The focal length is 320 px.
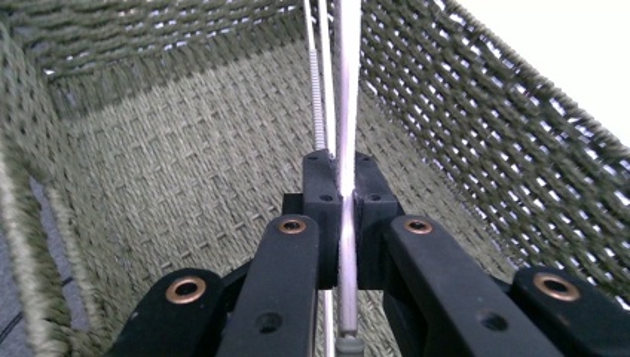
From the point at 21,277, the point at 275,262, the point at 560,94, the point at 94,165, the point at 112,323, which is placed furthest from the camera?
the point at 94,165

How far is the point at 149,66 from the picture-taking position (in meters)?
0.289

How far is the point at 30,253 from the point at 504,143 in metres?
0.255

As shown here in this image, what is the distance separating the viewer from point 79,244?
0.156m

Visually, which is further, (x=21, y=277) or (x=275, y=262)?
(x=21, y=277)

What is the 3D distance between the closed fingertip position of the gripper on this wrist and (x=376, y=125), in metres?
0.197

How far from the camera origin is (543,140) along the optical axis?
0.648ft

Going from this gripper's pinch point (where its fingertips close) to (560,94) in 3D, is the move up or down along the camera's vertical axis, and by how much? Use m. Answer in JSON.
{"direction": "up", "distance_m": 0.049}

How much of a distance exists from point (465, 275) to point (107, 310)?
0.160 meters

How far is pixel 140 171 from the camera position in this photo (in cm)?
24.3

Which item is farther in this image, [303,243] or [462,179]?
[462,179]

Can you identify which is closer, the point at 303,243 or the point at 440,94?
the point at 303,243

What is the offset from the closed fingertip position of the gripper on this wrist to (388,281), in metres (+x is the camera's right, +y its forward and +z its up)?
(0.009, -0.029, -0.025)

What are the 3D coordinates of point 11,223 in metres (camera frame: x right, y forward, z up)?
(-0.100, 0.105, -0.015)

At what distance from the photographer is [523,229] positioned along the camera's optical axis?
23.7 cm

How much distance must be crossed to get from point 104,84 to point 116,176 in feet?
0.301

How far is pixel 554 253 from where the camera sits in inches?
8.81

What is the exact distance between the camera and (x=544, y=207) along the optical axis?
215 mm

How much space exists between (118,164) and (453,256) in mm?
253

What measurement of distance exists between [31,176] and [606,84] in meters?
0.559

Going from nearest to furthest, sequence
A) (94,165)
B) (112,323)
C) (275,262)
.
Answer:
(275,262) → (112,323) → (94,165)

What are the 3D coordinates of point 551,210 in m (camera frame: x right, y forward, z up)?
(0.157, 0.212, -0.021)

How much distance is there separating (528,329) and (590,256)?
8.35 inches

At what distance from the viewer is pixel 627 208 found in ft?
0.579

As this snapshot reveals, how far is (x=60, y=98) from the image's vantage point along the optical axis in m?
0.261

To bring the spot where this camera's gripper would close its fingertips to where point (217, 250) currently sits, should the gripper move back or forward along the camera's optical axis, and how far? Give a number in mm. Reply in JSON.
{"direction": "forward", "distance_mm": 114}

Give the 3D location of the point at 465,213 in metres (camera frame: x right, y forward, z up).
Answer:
(0.126, 0.269, -0.029)
